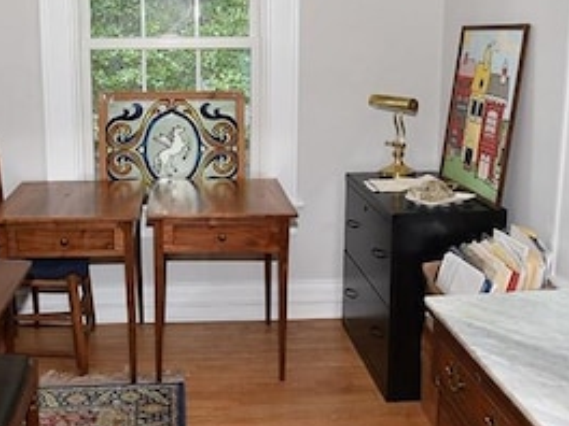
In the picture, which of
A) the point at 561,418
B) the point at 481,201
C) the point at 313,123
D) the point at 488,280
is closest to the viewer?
the point at 561,418

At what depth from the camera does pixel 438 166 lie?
11.3 ft

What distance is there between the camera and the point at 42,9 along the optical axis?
9.92 feet

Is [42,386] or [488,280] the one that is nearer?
[488,280]

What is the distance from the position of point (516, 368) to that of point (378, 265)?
132 centimetres

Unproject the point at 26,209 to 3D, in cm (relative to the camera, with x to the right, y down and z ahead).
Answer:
(-103, -1, 273)

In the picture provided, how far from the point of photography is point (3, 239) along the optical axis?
266 centimetres

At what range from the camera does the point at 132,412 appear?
269cm

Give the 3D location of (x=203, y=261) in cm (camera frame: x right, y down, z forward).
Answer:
(-41, 23, 347)

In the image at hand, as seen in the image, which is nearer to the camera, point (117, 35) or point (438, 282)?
point (438, 282)

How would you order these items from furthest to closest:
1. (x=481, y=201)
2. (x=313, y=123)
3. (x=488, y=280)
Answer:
(x=313, y=123)
(x=481, y=201)
(x=488, y=280)

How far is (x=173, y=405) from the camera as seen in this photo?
109 inches

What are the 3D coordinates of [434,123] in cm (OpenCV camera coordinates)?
(69, -43, 342)

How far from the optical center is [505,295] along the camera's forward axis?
1.96 meters

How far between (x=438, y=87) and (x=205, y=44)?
1.11 metres

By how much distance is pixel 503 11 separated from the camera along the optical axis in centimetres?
272

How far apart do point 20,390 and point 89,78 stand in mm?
1790

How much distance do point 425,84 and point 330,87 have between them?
0.45 m

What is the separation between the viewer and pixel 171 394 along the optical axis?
9.28ft

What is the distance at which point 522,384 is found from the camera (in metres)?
1.49

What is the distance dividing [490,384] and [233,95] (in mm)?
1907

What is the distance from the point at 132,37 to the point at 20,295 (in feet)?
4.41

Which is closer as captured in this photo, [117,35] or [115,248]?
[115,248]
